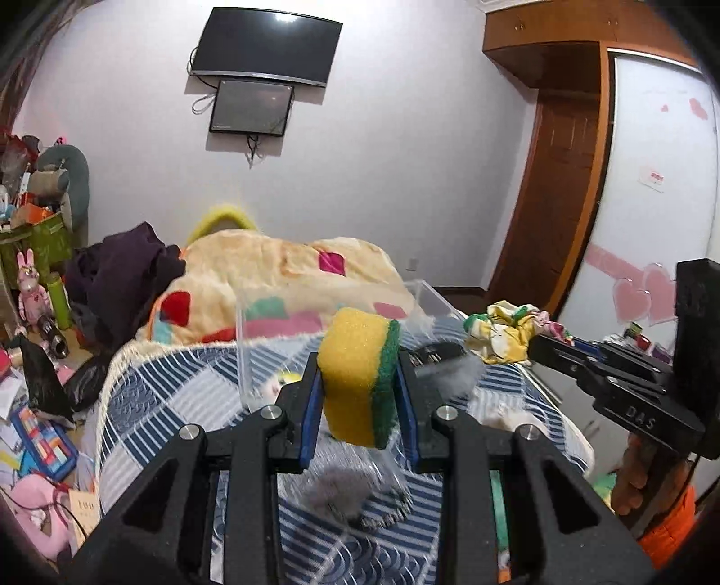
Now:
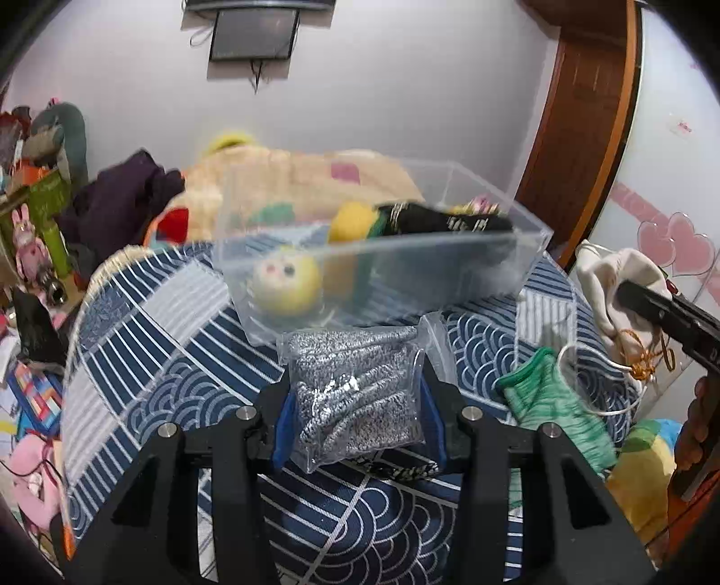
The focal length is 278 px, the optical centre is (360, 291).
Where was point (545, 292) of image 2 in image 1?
[496, 388]
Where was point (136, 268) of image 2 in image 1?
[156, 364]
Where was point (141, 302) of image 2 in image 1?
[166, 398]
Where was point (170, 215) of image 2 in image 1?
[173, 297]
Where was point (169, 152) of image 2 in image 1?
[167, 218]
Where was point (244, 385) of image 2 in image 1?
hidden
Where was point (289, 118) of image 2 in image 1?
[281, 195]
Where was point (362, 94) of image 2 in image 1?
[349, 172]
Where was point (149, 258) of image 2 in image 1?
[167, 355]
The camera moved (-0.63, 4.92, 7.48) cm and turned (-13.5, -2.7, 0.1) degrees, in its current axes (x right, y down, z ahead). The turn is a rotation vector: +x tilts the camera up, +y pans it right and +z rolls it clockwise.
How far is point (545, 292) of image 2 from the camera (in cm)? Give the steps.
Match in image 1: (496, 388)
Lens distortion: too large to triangulate
Depth by eye ≈ 25.2 cm
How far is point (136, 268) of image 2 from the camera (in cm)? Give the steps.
Match in image 1: (156, 364)
Lens distortion: too large to triangulate
Depth by eye ≈ 21.7 cm
